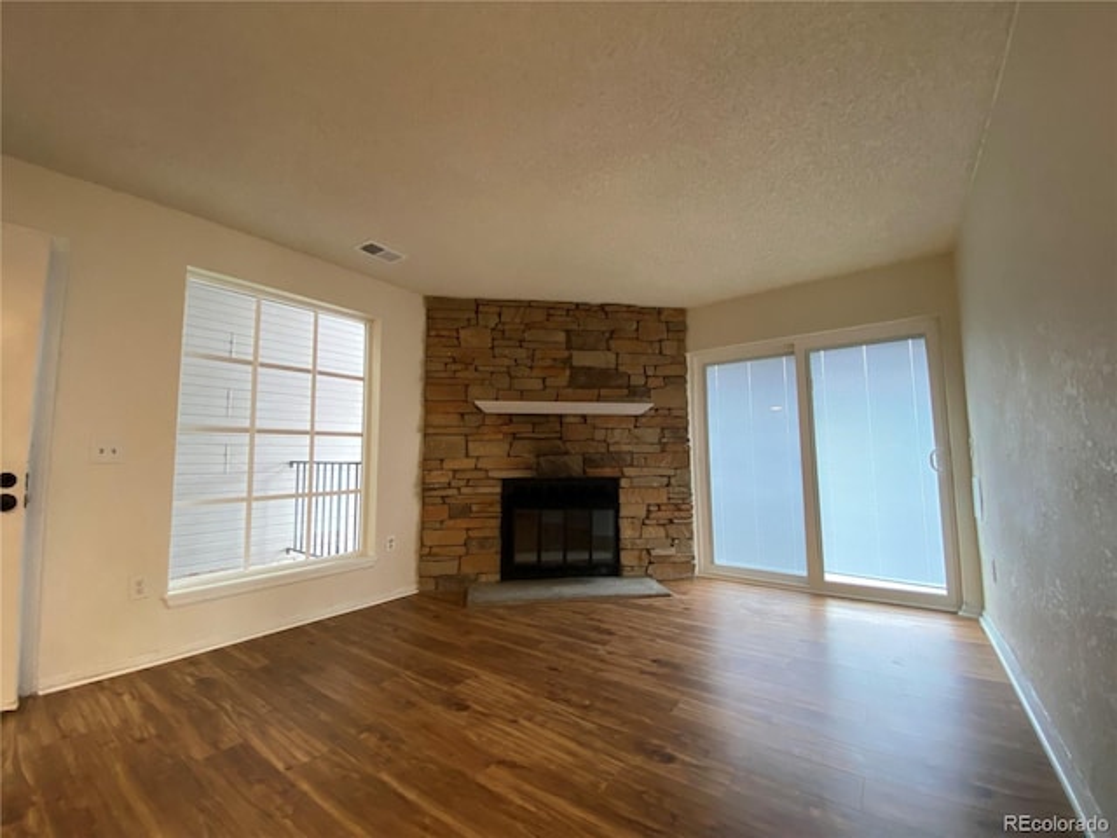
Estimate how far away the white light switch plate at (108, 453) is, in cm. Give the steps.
Endpoints: (90, 453), (122, 454)
Actual size ≈ 16.1 cm
Size in the image = √((122 - 90)² + (454 - 453)²) = 32 px
Focal length ≈ 460 px
Distance = focal length × actual size / size in the image = 460 × 16.1 / 32 = 231.4 cm
